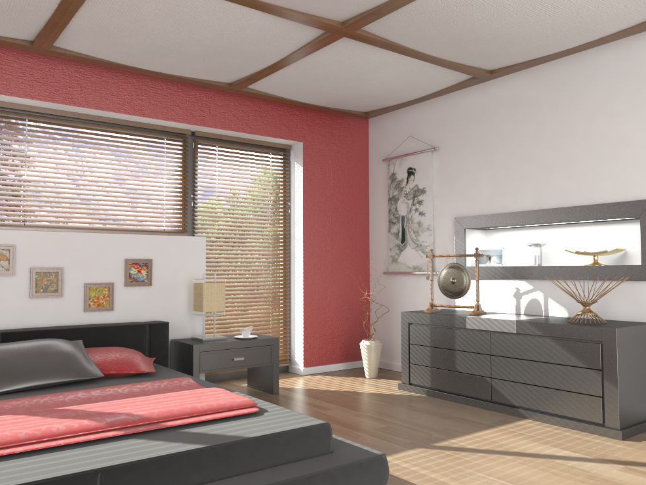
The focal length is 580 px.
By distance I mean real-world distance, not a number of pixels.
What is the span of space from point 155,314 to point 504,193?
2.80m

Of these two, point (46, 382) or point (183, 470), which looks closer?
point (183, 470)

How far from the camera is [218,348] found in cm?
413

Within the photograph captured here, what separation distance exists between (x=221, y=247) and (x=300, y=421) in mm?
2774

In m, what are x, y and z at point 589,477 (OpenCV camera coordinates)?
(1.20, 1.06, 2.61)

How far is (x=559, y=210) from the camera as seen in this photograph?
410 centimetres

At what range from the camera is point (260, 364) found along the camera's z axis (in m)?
4.33

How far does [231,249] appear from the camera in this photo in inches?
198

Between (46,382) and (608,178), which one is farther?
(608,178)

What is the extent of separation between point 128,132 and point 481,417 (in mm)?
3340

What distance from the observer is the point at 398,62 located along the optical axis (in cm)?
399

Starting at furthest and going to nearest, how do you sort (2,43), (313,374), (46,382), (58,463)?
(313,374) → (2,43) → (46,382) → (58,463)

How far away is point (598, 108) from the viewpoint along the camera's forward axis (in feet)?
12.8

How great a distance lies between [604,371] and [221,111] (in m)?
3.41

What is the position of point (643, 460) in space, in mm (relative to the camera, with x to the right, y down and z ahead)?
(1566, 1065, 2836)

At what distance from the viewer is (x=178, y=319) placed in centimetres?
443

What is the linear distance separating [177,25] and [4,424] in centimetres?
226

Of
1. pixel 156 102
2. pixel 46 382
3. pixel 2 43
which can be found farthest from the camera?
pixel 156 102

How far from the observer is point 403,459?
287cm

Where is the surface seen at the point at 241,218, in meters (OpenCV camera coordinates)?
(-0.73, -0.21, 5.17)

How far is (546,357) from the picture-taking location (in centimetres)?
356

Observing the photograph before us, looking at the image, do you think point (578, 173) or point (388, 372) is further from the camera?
point (388, 372)

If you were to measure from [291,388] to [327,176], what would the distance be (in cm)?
199
